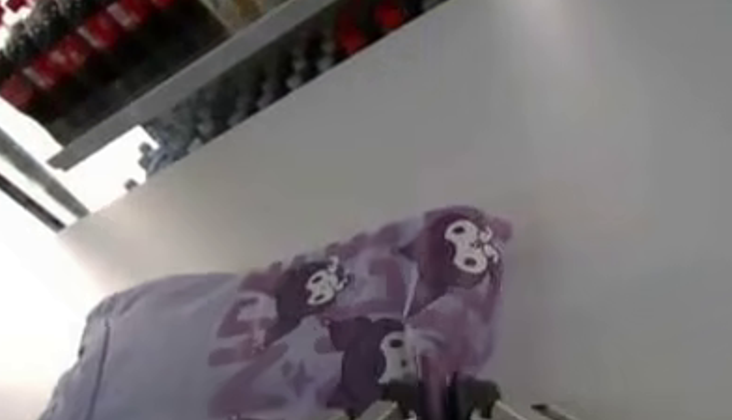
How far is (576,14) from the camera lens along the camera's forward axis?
37.0 centimetres

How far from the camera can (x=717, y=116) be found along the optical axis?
0.255 metres

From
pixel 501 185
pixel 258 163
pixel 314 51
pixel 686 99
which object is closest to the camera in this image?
pixel 686 99

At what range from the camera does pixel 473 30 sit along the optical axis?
42.6 cm

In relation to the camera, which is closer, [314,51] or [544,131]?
[544,131]

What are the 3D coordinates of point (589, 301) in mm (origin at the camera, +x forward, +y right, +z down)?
(231, 86, 35)

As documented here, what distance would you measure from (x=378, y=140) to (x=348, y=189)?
0.135 feet

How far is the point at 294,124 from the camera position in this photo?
0.489m

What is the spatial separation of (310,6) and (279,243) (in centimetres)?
71.9

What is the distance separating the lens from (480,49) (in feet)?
1.331

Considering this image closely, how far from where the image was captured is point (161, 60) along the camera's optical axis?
112.7 centimetres

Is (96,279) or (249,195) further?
(96,279)

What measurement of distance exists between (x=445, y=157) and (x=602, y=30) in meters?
0.113

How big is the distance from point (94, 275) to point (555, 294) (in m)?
0.415

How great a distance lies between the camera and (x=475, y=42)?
41.5 centimetres

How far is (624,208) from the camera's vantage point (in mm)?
251

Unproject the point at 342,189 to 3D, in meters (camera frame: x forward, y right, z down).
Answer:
(0.390, -0.013, -0.012)
